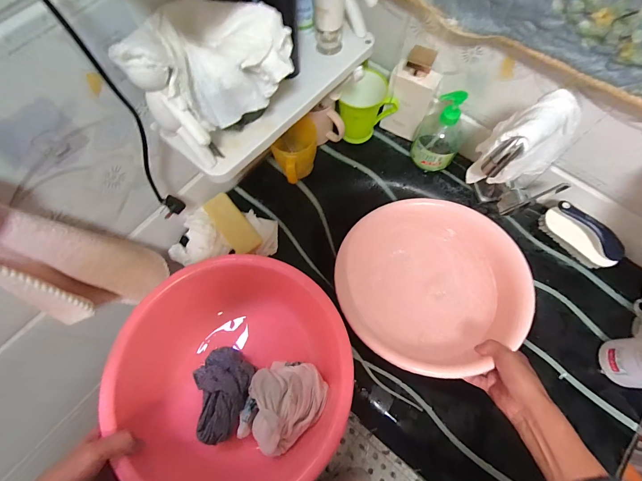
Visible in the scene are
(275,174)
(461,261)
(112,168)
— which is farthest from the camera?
(275,174)

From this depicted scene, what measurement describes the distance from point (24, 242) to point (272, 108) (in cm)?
32.9

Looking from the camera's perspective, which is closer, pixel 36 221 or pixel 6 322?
pixel 36 221

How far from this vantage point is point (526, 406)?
0.415 m

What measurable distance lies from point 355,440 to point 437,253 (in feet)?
2.958

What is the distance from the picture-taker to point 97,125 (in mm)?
380

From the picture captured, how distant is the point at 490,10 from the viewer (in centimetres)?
42.7

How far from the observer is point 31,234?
0.354 m

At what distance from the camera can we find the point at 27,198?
35.9 cm

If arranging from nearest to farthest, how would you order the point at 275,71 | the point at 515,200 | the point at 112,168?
the point at 275,71 → the point at 112,168 → the point at 515,200

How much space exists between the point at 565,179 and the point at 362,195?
1.180 feet

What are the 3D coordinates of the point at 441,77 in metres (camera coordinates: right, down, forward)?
(0.208, -0.282, 0.557)

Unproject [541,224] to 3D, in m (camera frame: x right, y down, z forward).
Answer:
(0.412, -0.030, 0.603)

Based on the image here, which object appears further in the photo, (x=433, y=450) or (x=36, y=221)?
(x=433, y=450)

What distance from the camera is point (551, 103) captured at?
1.239ft

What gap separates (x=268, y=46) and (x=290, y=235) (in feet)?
1.131

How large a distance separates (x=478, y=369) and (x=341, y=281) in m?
0.248

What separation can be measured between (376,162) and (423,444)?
50.8cm

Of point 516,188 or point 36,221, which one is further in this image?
point 516,188

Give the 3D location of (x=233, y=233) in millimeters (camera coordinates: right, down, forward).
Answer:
(-160, -13, 590)

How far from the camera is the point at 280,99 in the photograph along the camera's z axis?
444mm

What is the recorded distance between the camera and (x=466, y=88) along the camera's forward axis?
560 millimetres

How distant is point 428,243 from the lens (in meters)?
0.638
